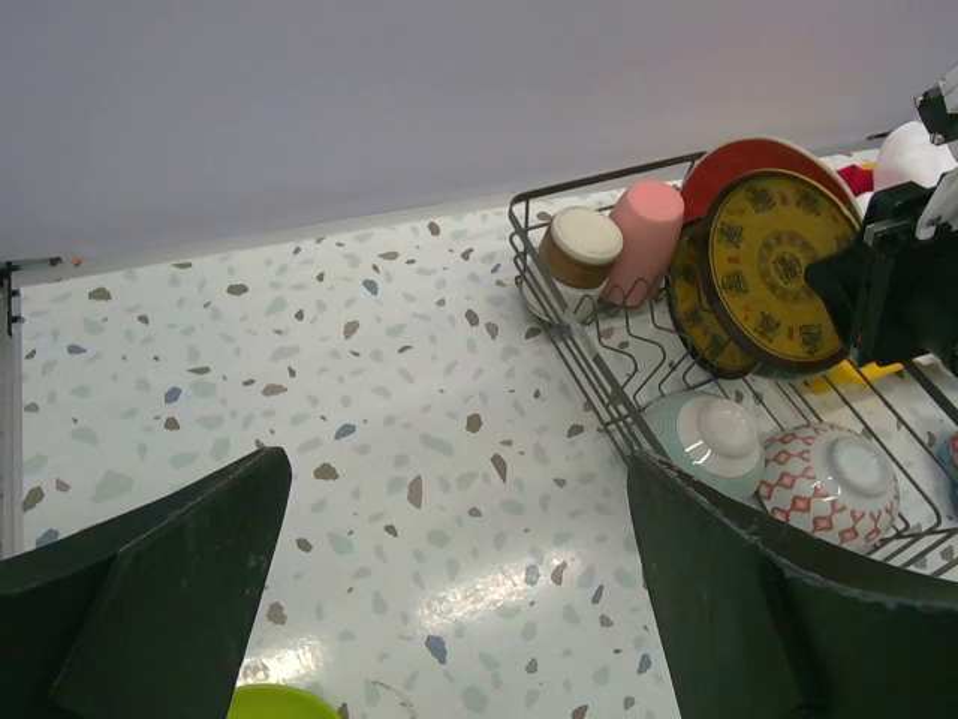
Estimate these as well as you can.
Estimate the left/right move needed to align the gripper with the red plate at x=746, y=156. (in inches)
right: 8.8in
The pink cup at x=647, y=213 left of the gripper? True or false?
false
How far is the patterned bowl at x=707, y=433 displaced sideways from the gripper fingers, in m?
right: 0.180m
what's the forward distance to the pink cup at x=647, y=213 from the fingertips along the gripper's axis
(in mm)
roughly 351mm
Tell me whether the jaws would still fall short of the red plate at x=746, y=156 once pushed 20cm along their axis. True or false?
true
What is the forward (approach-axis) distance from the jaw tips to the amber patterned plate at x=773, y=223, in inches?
roughly 11.2in
